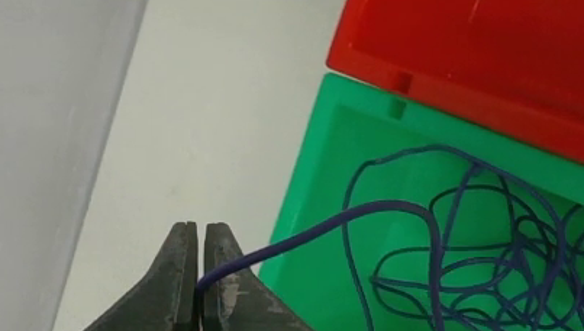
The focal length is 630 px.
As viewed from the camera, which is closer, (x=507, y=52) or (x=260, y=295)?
(x=260, y=295)

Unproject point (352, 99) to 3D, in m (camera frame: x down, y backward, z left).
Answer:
(-0.024, -0.233, -0.021)

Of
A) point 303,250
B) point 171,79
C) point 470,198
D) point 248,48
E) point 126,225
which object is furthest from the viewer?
point 126,225

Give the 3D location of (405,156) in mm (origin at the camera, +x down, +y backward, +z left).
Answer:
(-4, -275, -47)

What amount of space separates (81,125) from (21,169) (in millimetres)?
57

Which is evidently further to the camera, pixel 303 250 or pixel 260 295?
pixel 303 250

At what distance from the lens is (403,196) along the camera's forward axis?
28.9cm

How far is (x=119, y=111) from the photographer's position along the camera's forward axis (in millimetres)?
456

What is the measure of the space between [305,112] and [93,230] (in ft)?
0.73

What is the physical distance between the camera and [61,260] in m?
0.51

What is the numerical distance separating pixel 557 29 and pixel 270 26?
0.16 meters

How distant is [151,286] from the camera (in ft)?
0.33

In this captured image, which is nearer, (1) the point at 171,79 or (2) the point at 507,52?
(2) the point at 507,52

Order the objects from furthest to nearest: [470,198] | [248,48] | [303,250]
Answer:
[248,48]
[470,198]
[303,250]

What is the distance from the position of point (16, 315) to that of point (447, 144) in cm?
43.6

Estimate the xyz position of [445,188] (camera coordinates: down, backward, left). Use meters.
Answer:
(0.010, -0.286, -0.066)

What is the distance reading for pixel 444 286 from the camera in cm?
28.1

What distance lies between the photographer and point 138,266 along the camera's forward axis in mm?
441

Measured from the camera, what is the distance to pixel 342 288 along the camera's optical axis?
0.27 meters

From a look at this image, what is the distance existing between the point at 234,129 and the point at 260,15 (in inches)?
2.75

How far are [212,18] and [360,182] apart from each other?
0.602ft

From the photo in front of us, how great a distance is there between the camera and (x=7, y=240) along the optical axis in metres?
0.47

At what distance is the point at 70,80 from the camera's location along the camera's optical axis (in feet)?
1.47
